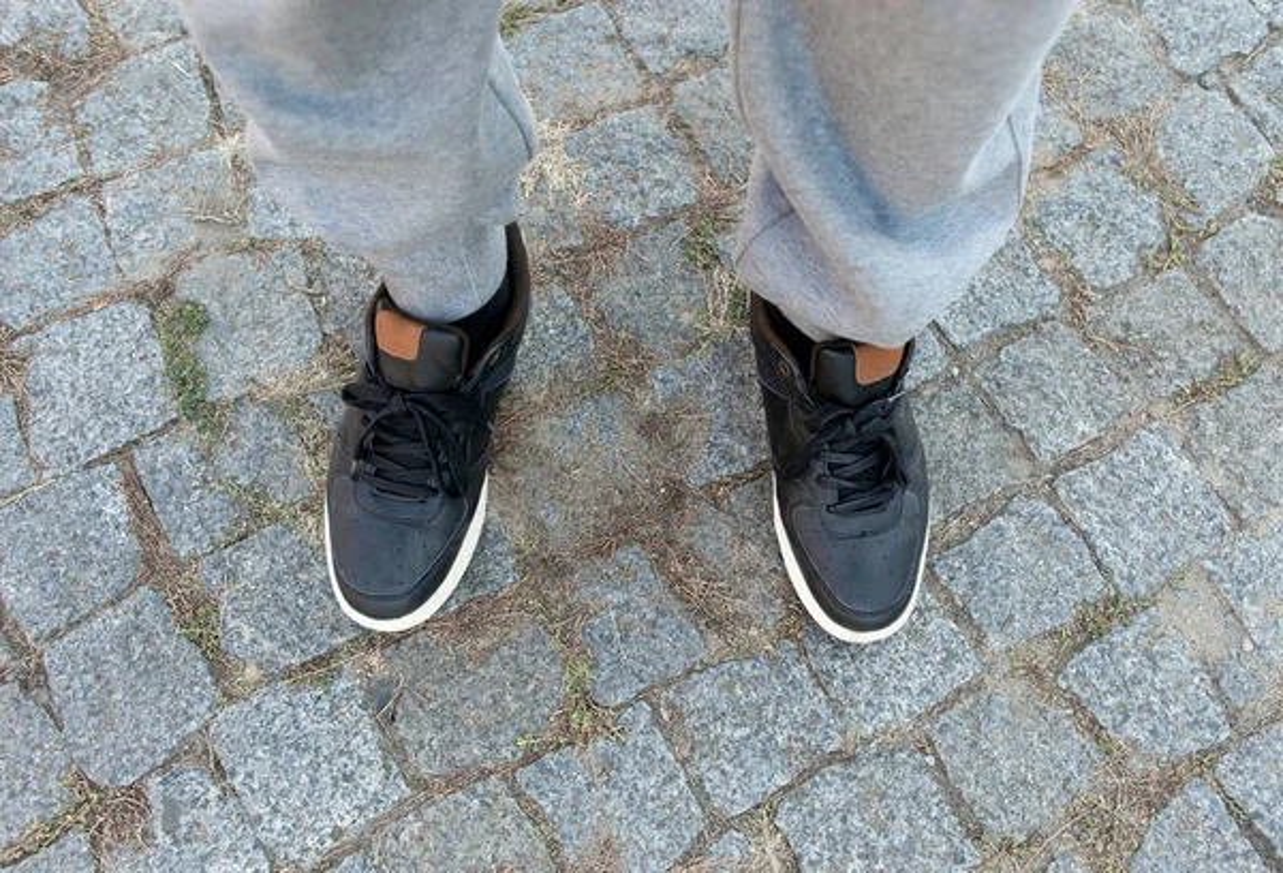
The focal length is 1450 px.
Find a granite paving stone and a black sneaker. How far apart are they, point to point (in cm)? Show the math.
Granite paving stone: at (308, 752), depth: about 90.3 cm
Black sneaker: at (415, 456), depth: about 91.4 cm
Difference in the image plane: about 19.5 cm
Depth difference = 91.4 - 90.3 = 1.1 cm
Distance = sqrt(difference in the image plane^2 + depth difference^2) = sqrt(19.5^2 + 1.1^2) = 19.5 cm
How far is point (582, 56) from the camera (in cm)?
111.5
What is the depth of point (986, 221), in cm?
75.4
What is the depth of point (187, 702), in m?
0.91
